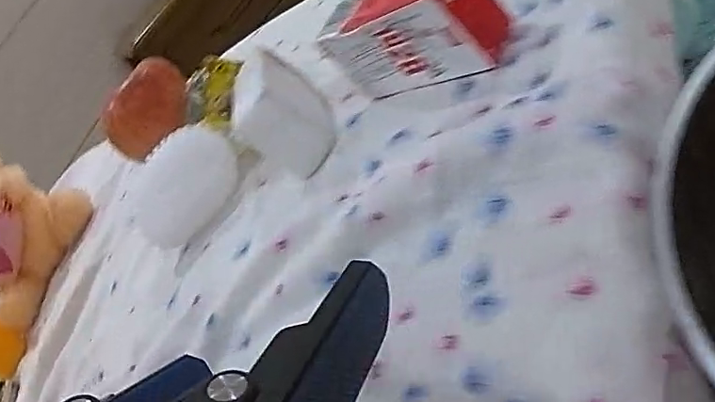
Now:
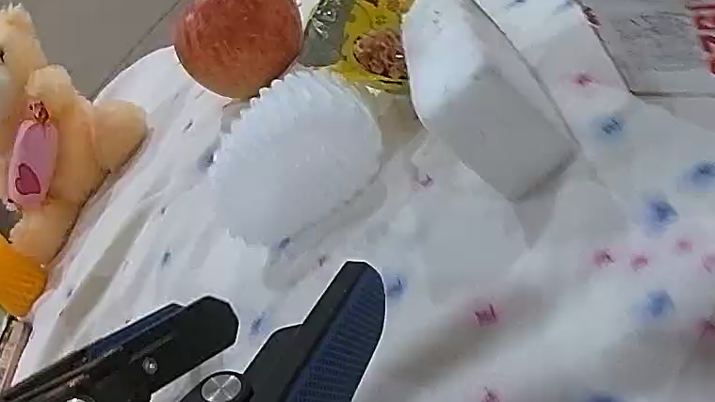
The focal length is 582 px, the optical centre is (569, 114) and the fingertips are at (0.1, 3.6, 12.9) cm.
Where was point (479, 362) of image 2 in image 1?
[275, 275]
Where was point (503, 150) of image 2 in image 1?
[294, 150]
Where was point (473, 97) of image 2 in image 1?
[258, 119]
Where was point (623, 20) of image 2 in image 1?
[345, 52]
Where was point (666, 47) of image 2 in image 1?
[373, 64]
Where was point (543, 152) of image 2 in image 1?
[318, 146]
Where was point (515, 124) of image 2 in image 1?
[296, 132]
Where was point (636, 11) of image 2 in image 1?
[348, 45]
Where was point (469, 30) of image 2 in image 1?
[261, 77]
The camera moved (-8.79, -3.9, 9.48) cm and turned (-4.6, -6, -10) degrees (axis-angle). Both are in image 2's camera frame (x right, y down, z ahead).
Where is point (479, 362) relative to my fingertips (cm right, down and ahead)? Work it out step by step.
Same point in image 1: (275, 275)
Lens distortion: large, but it mostly cancels out here
Without the rotation = (275, 275) rotated by (4.6, 6, 10) degrees = (334, 175)
Parallax in y = 175 - 362 = -187 px
Pixels from centre = 175 - 114 = 61 px
Depth = (focal length · move down - pixels from centre · move ahead) / parallax = (582 · (-3.9) - 61 · 9.48) / (-187) = (-2269.8 - 578.28) / (-187) = -2848.08 / (-187) = 15.2 cm
Right of the camera ≈ -2.5 cm
Down from the camera ≈ 7.0 cm
Offset = (right, down, depth) - fingertips = (-2.5, 7.0, 15.2) - (0.1, 3.6, 12.9) = (-2.6, 3.4, 2.3) cm
Between the fingers? no
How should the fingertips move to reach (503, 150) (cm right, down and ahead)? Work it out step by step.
Same point in image 1: (294, 150)
Lens distortion: too large to triangulate
Depth by eye ≈ 17.5 cm
Right of the camera = (x - centre x) · depth / focal length = (503 - 569) · 17.5 / 582 = -2.0 cm
Down from the camera = (y - centre y) · depth / focal length = (150 - 114) · 17.5 / 582 = 1.1 cm
Offset = (right, down, depth) - fingertips = (-2.0, 1.1, 17.5) - (0.1, 3.6, 12.9) = (-2.1, -2.5, 4.6) cm
Between the fingers? no
